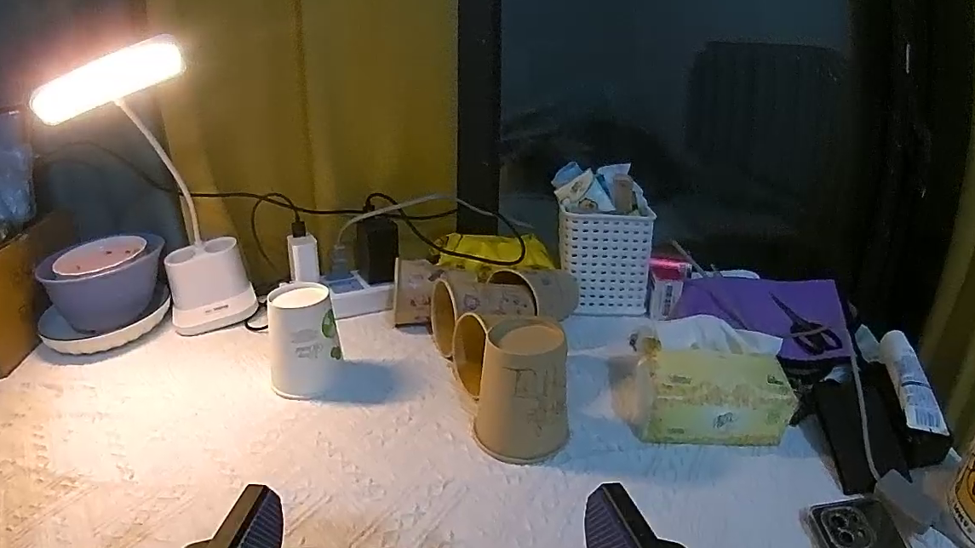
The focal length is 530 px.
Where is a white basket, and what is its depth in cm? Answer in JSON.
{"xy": [606, 259], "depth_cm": 53.1}
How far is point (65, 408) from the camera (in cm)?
41.2
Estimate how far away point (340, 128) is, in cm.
53.3
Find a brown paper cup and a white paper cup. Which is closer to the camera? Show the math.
Brown paper cup: pixel (523, 391), depth ~ 34.4 cm
White paper cup: pixel (301, 344), depth ~ 42.4 cm
Comparison: 34.4 < 42.4
Closer: brown paper cup
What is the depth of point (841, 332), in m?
0.423
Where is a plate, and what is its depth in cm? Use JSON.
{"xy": [109, 342], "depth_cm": 49.4}
